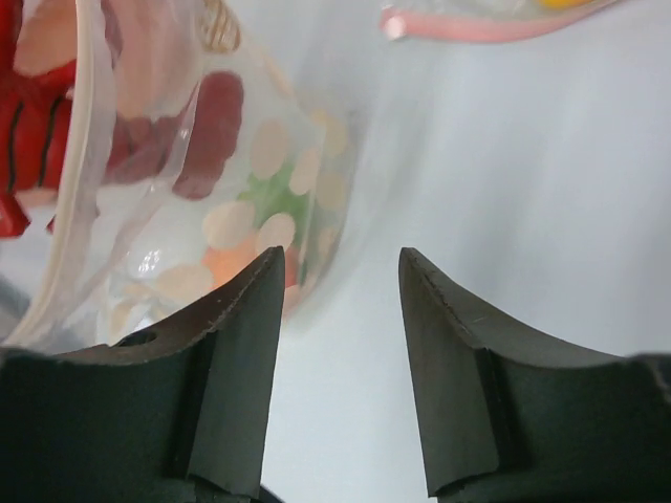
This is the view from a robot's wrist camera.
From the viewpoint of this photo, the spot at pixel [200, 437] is 6.6 centimeters away.
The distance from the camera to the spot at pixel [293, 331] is 35.3 centimeters.
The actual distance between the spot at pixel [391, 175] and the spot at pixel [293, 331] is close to 15.5 centimeters.
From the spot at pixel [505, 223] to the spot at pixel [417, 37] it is 17.4 centimeters.
